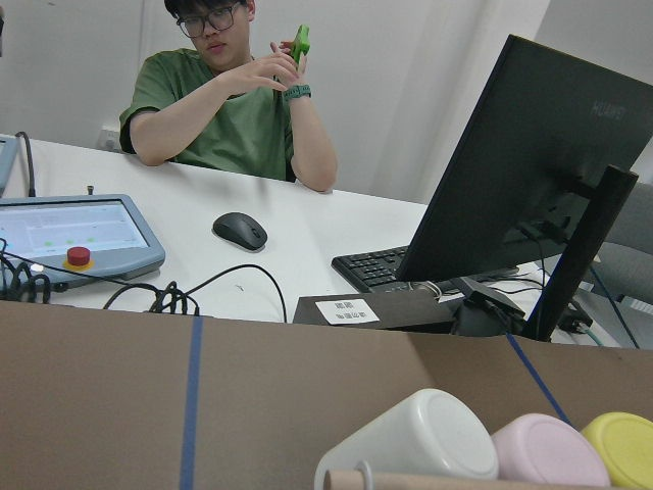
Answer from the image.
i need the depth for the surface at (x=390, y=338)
0.564 m
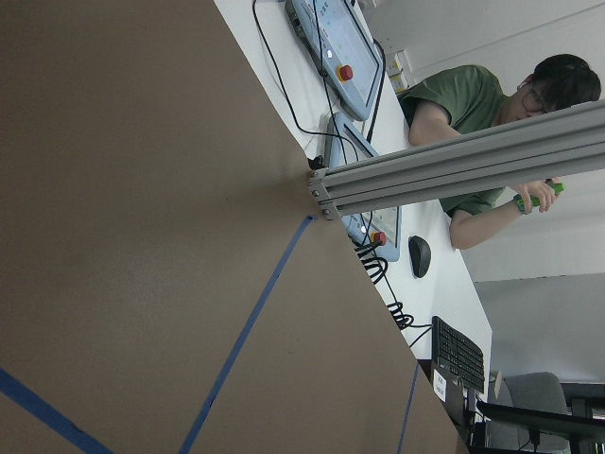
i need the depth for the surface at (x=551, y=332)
2.395 m
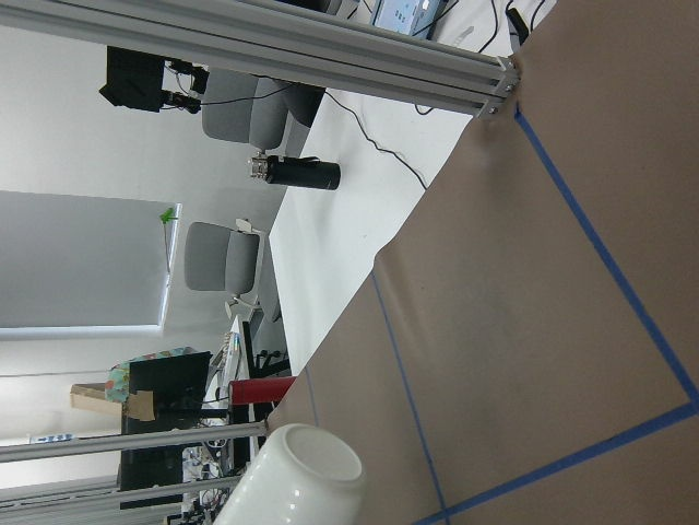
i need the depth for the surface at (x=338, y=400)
1.019 m
